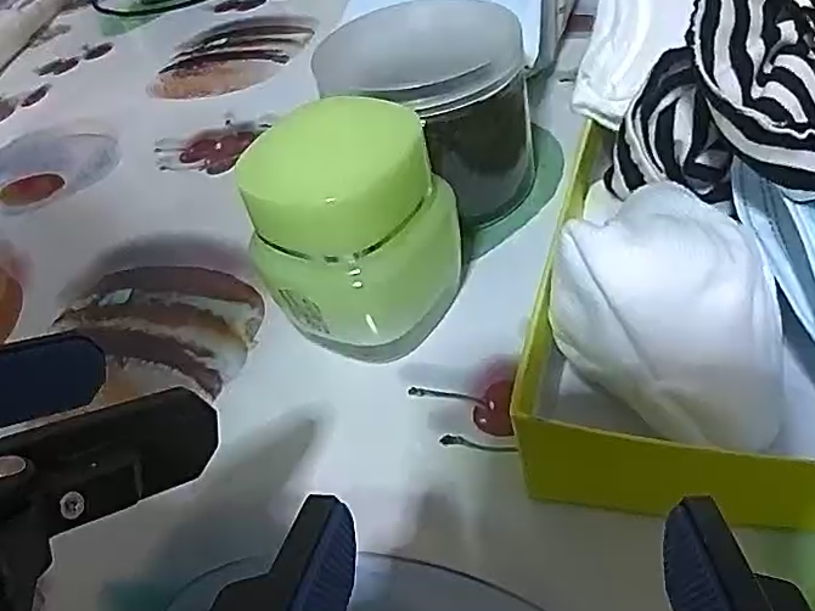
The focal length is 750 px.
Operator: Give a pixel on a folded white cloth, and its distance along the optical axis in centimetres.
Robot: (623, 32), 24.0 cm
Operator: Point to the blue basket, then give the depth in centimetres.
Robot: There isn't a blue basket in this view.
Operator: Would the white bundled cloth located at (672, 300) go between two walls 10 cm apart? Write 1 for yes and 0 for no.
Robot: 1
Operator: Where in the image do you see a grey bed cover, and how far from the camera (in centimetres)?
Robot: The camera can't see the grey bed cover from here.
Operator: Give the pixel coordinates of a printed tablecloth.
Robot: (409, 469)
